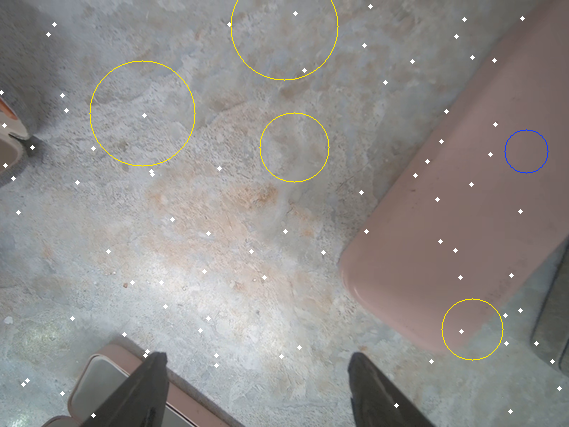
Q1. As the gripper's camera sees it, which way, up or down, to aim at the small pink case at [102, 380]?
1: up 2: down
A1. 2

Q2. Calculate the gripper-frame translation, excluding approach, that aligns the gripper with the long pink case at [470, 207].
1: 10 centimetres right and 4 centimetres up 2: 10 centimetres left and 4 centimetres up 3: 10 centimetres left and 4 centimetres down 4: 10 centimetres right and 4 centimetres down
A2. 1

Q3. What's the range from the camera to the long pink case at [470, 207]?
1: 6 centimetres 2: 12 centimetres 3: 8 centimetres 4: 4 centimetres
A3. 2

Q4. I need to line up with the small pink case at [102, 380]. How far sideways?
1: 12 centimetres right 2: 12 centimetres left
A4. 2

